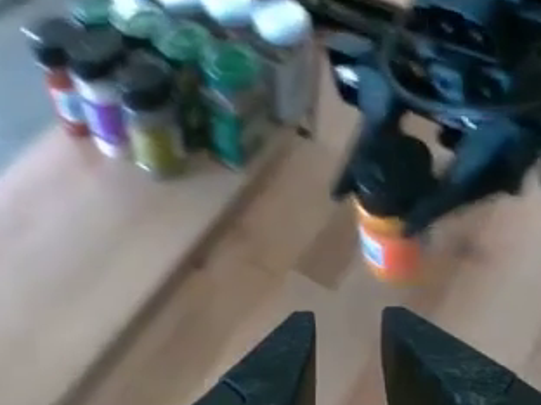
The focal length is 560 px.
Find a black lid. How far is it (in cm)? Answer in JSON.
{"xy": [146, 80], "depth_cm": 42.7}
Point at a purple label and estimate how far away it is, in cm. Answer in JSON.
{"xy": [104, 113], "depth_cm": 47.2}
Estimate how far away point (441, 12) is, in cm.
28.6
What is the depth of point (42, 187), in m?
0.499
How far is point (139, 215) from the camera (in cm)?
48.6
